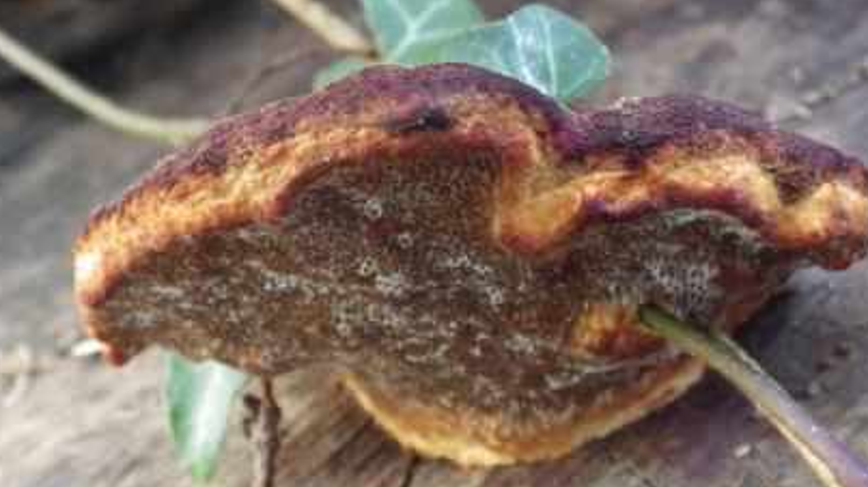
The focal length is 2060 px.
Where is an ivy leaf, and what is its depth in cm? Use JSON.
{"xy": [535, 50], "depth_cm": 30.7}
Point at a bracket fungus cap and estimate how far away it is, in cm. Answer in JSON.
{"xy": [470, 246], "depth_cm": 27.2}
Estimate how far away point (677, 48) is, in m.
0.405
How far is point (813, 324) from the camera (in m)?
0.320
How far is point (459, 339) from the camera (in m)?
0.294
